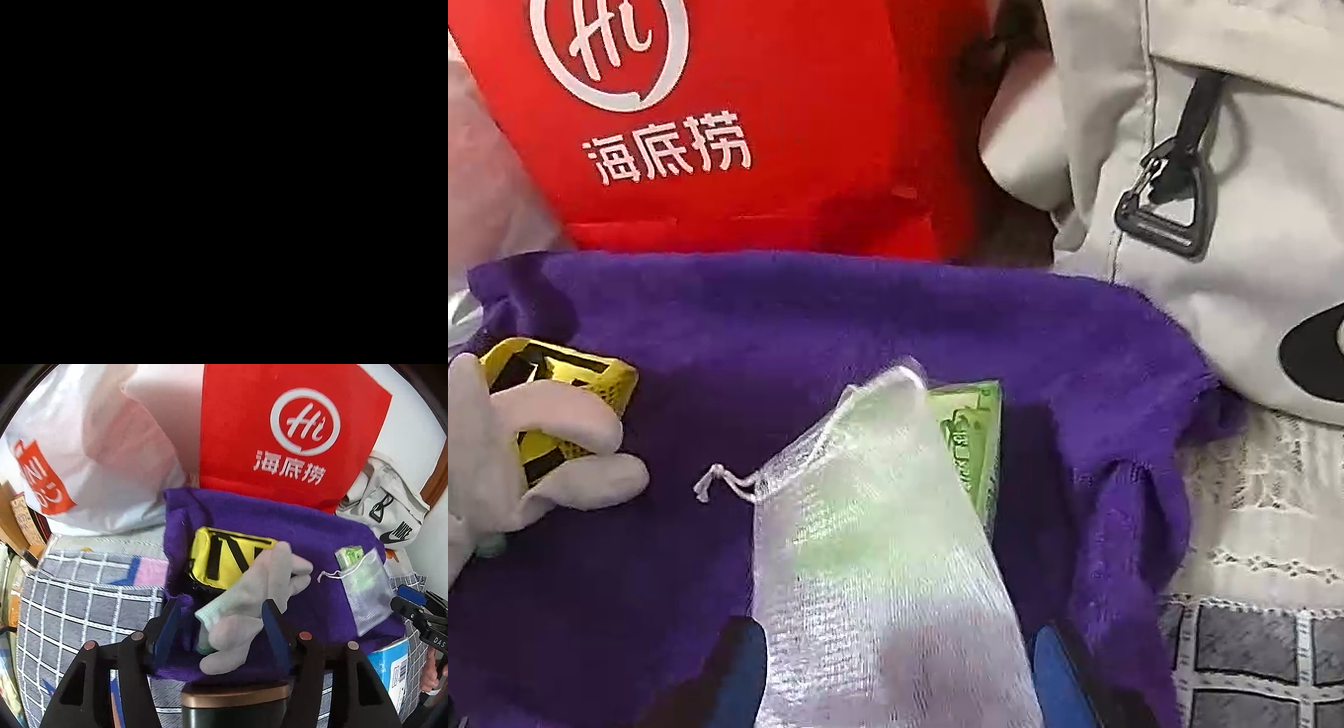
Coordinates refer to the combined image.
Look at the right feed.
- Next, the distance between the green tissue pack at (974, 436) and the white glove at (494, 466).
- 18.2 centimetres
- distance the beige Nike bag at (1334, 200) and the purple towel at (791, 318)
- 21.1 centimetres
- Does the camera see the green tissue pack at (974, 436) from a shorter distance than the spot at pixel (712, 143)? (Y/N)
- Y
